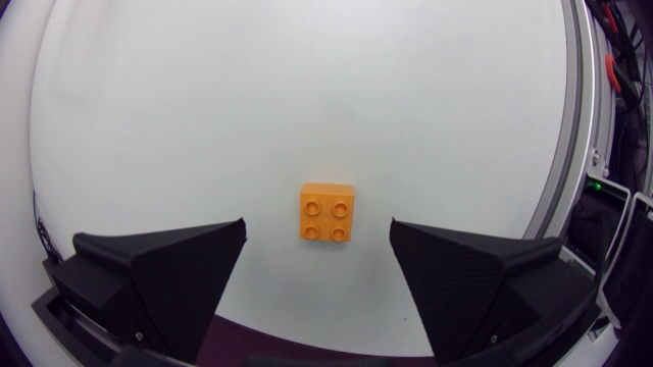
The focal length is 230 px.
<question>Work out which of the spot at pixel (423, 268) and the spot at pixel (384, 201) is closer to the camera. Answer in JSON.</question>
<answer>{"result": "spot at pixel (423, 268)"}</answer>
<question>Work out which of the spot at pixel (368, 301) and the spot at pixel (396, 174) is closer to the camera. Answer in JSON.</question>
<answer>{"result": "spot at pixel (396, 174)"}</answer>
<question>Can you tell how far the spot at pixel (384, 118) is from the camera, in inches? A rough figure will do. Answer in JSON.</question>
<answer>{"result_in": 5}</answer>
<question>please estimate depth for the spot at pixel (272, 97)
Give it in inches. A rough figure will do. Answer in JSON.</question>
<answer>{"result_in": 6}</answer>
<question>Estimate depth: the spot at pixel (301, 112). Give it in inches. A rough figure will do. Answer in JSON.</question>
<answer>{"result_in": 6}</answer>
